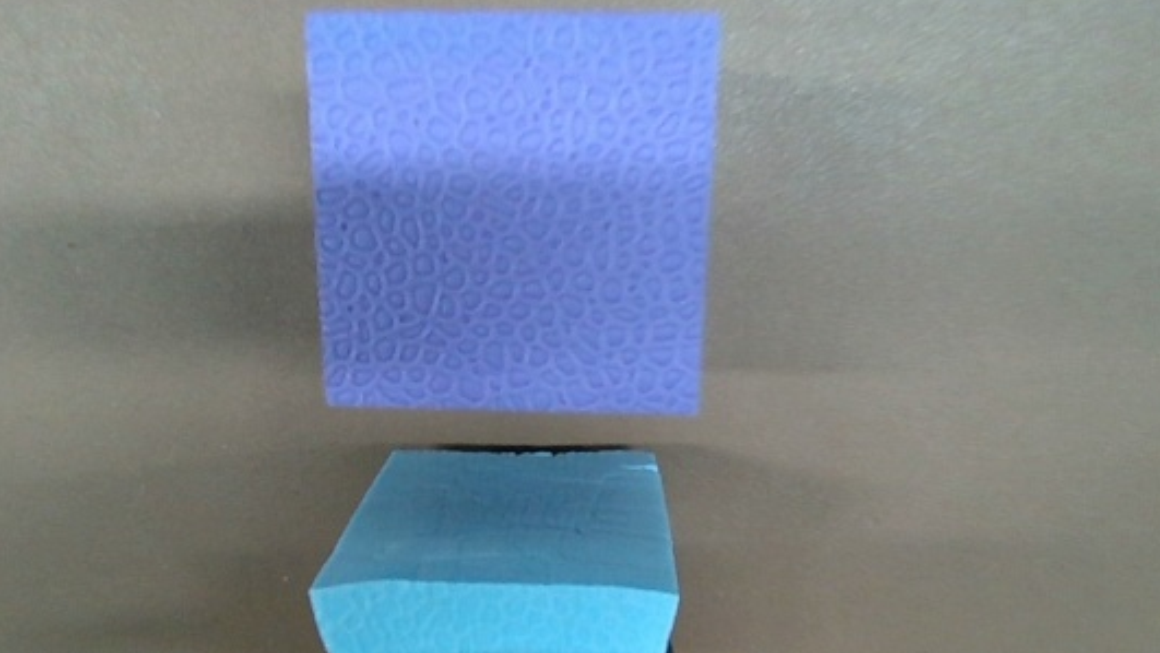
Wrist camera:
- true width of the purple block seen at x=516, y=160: 5.6 centimetres.
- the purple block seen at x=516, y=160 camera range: 11.8 centimetres.
